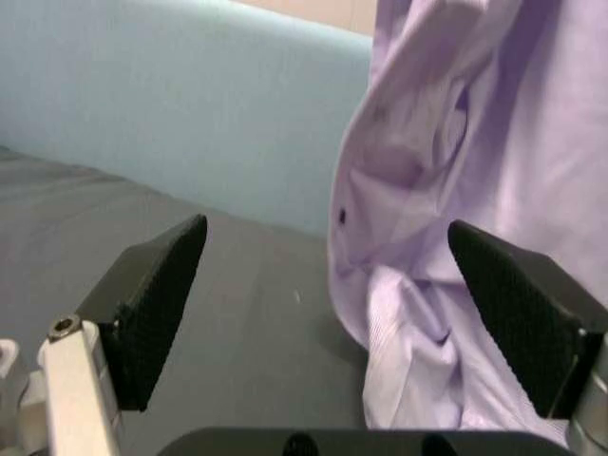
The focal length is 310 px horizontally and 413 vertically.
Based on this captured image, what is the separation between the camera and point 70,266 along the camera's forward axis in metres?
0.426

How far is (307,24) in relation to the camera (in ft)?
2.299

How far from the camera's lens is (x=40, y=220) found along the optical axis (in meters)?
0.493

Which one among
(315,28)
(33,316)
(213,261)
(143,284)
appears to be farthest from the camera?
(315,28)

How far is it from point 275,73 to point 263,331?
0.471 m

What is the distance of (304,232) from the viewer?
2.495ft

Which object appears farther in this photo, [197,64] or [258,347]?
[197,64]

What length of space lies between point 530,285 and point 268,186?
701 mm

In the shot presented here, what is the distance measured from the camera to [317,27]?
2.298ft

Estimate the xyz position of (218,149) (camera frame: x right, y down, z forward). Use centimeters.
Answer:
(-20.4, -15.0, 75.8)

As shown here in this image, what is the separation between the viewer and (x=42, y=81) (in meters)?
0.758

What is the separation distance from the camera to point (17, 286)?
1.223 ft

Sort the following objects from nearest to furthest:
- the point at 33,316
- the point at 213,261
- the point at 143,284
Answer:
the point at 143,284
the point at 33,316
the point at 213,261

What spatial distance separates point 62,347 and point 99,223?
0.553 m

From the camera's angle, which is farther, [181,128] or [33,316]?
[181,128]

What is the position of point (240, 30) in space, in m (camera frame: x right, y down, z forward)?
(-0.137, -0.341, 0.697)

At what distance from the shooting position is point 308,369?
38.9 cm

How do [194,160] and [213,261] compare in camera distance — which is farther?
[194,160]

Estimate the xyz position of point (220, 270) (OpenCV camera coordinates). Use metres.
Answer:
(-0.135, 0.050, 0.518)

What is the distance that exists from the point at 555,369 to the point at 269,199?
71.4cm

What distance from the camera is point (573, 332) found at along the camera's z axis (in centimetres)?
7.4

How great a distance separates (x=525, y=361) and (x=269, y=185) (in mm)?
701

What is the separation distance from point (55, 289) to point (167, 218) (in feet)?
0.804
